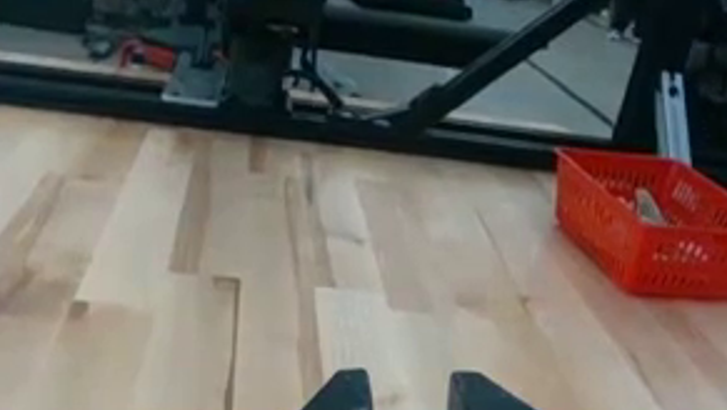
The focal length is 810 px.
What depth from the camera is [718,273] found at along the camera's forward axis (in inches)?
22.15

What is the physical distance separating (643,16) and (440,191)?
29.3 centimetres

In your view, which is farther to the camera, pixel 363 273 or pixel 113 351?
pixel 363 273

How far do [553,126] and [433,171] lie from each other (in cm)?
18.9

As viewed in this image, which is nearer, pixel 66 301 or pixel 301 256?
pixel 66 301

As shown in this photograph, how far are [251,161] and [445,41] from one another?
1.505 feet

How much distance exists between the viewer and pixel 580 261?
0.585 metres

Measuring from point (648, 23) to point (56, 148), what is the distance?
0.544 m

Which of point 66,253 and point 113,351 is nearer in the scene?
point 113,351

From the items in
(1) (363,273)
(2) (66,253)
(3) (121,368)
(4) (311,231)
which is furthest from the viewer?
(4) (311,231)

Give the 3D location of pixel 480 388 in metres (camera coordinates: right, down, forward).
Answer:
(0.014, 0.023, 0.099)

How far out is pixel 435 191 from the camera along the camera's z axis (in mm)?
647

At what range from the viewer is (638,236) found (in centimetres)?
54.2

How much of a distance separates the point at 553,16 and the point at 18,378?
58.3cm

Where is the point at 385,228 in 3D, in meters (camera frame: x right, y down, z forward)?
(0.015, 0.017, 0.572)

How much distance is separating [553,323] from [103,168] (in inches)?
12.83

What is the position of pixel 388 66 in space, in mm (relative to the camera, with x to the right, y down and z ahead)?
(28, -158, 948)

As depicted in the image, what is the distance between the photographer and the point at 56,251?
1.535 feet

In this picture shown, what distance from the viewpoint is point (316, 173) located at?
2.071 ft

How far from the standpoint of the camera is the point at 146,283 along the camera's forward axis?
0.454m

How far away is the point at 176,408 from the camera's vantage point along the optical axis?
1.185ft

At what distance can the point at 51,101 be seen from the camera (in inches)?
26.65

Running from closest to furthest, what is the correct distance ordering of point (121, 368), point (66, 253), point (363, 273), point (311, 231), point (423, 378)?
1. point (121, 368)
2. point (423, 378)
3. point (66, 253)
4. point (363, 273)
5. point (311, 231)
